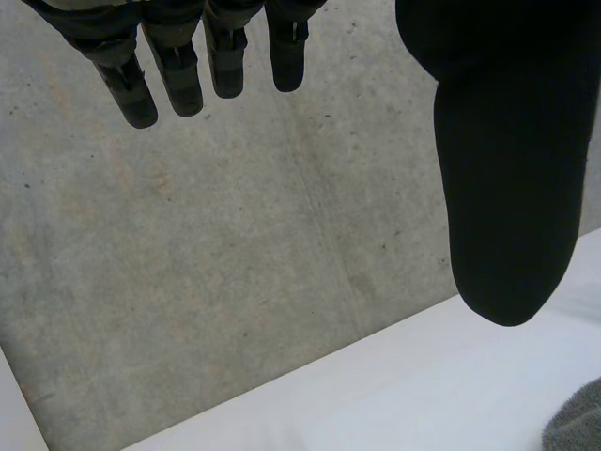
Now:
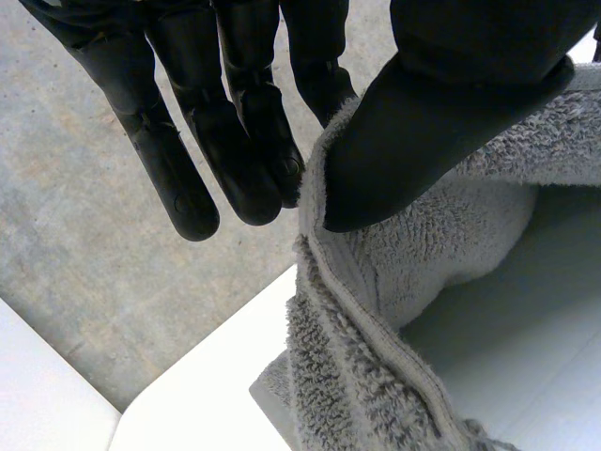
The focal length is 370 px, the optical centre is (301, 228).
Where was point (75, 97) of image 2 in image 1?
[135, 153]
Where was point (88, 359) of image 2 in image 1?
[53, 412]
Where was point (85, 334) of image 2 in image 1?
[60, 386]
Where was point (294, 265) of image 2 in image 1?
[291, 373]
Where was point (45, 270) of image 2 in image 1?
[46, 309]
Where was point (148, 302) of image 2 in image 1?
[134, 369]
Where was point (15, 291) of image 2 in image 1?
[8, 323]
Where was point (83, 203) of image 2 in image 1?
[106, 254]
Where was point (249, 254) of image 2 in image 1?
[250, 348]
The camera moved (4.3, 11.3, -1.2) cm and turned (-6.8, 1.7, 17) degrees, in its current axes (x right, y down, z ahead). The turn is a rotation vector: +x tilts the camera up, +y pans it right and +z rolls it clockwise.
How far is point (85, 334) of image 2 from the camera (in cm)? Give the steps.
Match in image 1: (60, 386)
Lens distortion: small
With the camera's turn undone = (60, 386) rotated by (6.8, -1.7, -17) degrees = (106, 401)
Disparity in y = 401 - 334 = 67 px
Pixels from centre = 401 - 228 = 173 px
Depth = (focal length * move down - pixels from centre * move ahead) / disparity = (370 * 11.3 - 173 * (-1.2)) / 67 = (4181 - (-207.6)) / 67 = 4388.6 / 67 = 65.5 cm
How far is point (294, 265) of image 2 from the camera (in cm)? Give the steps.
Match in image 1: (291, 373)
Lens distortion: small
With the camera's turn undone = (291, 373) rotated by (6.8, -1.7, -17) degrees = (316, 323)
Disparity in y = 323 - 265 = 58 px
Pixels from centre = 323 - 228 = 95 px
Depth = (focal length * move down - pixels from centre * move ahead) / disparity = (370 * 11.3 - 95 * (-1.2)) / 58 = (4181 - (-114)) / 58 = 4295 / 58 = 74.1 cm
